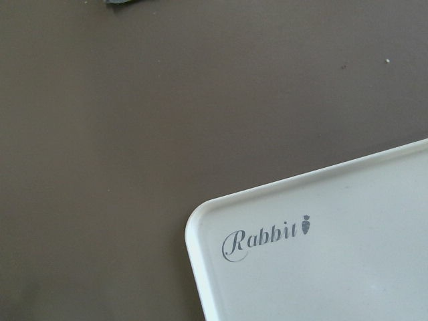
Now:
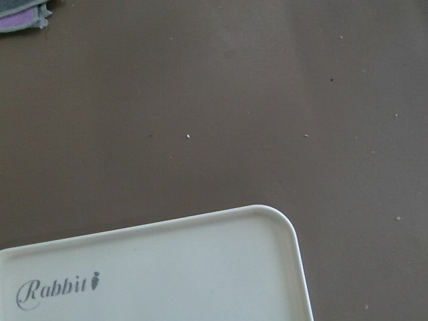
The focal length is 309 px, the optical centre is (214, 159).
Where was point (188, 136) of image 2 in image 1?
[387, 60]
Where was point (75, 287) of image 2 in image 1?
[285, 234]
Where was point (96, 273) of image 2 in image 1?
[306, 217]
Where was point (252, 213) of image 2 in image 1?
out of view
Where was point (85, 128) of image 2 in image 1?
[269, 70]
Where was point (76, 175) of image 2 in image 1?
[266, 119]
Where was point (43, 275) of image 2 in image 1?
[247, 225]
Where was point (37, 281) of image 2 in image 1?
[241, 231]
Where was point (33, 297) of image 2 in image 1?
[240, 248]
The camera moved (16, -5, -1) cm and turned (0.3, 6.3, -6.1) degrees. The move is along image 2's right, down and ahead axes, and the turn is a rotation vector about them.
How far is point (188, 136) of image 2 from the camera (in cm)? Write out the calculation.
Same point in image 1: (387, 60)
Lens distortion: small
Without the rotation = (387, 60) rotated by (-0.3, -6.3, 6.1) degrees = (353, 83)
Disparity in x = 353 - 188 = 165 px
Pixels from centre = 353 - 214 = 139 px
Depth = (focal length · move right - pixels from centre · move ahead) / disparity = (309 · 16 - 139 · (-1)) / 165 = (4944 - (-139)) / 165 = 5083 / 165 = 30.8 cm
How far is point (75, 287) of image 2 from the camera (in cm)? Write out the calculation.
Same point in image 1: (285, 234)
Lens distortion: small
Without the rotation = (285, 234) rotated by (-0.3, -6.3, 6.1) degrees = (242, 240)
Disparity in x = 242 - 75 = 167 px
Pixels from centre = 242 - 214 = 28 px
Depth = (focal length · move right - pixels from centre · move ahead) / disparity = (309 · 16 - 28 · (-1)) / 167 = (4944 - (-28)) / 167 = 4972 / 167 = 29.8 cm
